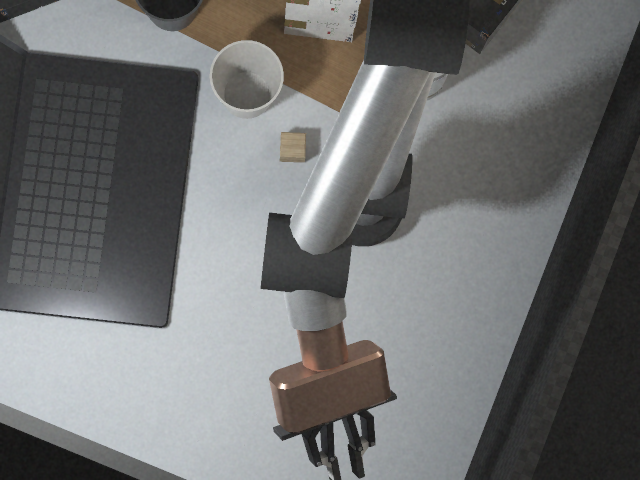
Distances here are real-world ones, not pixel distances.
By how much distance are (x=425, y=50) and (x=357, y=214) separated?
0.203 meters

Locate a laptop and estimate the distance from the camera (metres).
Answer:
(91, 185), 1.927 metres

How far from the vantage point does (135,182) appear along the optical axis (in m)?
1.931

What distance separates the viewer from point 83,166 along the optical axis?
1.932 m

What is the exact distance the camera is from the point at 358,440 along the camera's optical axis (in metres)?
1.610

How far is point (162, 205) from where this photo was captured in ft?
6.324

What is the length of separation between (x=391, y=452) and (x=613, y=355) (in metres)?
0.884

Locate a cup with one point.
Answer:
(246,78)

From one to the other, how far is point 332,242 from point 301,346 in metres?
0.132

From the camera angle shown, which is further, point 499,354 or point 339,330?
point 499,354

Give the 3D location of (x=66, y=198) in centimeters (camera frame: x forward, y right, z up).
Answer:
(192.4, -31.8, 5.2)

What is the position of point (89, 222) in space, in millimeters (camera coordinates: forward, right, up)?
(1919, -288, 22)

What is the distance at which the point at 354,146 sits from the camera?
1420 mm

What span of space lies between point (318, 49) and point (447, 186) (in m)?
0.244

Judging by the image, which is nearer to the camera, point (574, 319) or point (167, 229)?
point (574, 319)

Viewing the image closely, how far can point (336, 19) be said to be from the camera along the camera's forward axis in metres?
1.902

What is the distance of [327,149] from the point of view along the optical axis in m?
1.445

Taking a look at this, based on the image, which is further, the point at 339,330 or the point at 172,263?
the point at 172,263

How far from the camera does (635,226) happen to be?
271.5 centimetres
